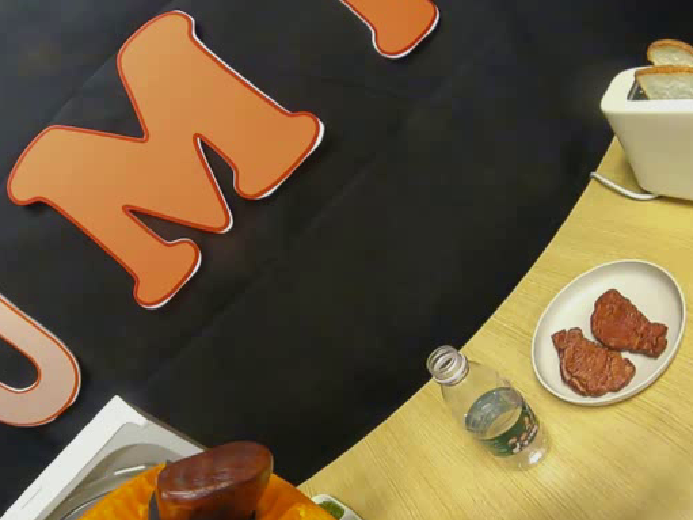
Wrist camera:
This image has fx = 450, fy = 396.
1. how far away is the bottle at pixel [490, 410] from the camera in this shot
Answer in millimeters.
About 366 millimeters
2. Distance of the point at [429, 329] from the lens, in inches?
About 27.8 inches
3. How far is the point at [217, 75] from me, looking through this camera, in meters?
About 0.512 meters
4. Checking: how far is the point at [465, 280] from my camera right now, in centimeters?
About 70.4 centimeters
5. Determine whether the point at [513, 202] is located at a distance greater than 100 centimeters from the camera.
No
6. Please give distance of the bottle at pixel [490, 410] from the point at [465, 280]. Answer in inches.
About 14.2 inches
